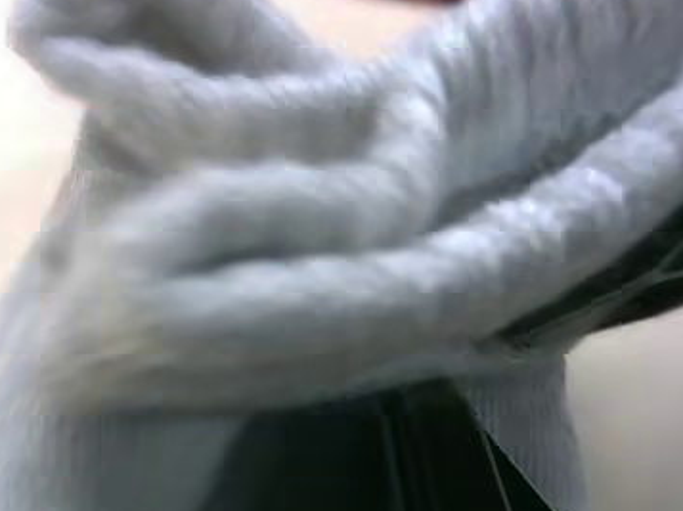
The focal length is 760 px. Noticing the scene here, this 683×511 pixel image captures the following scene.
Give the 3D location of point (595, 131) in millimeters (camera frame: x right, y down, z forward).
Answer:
(20, -10, 62)

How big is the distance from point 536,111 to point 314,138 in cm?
1.8

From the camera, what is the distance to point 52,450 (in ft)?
0.201

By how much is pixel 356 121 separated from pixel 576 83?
17 millimetres

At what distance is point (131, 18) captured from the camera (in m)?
0.062

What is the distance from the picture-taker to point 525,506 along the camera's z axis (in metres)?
0.064

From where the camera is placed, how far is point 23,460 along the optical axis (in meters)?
0.062

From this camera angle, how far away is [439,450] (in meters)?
0.066

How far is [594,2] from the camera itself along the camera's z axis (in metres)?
0.060

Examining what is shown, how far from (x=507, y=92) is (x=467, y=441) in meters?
0.030

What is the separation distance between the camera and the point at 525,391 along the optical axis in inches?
3.76

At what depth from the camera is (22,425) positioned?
0.062 meters

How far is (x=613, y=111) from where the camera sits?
0.202ft

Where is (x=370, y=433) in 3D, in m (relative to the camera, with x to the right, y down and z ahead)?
(0.002, 0.016, 0.067)

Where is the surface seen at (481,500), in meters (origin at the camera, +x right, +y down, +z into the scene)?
(0.012, 0.021, 0.063)
